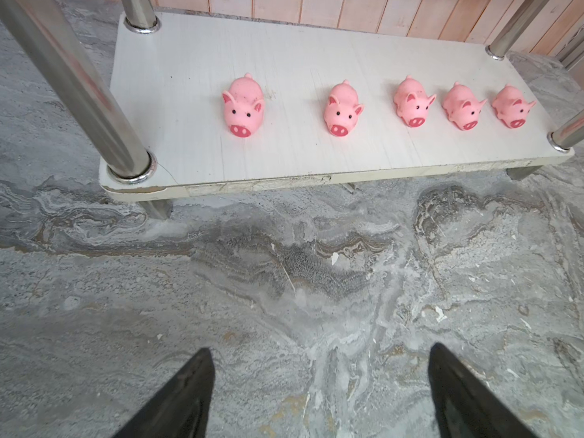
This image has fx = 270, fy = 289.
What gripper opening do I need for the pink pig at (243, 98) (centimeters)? 3.0 cm
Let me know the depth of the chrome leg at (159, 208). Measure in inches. 9.0 in
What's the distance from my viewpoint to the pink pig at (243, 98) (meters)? 0.209 m
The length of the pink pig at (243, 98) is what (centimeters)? 4.6 cm
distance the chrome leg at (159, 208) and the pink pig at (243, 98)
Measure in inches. 4.5 in
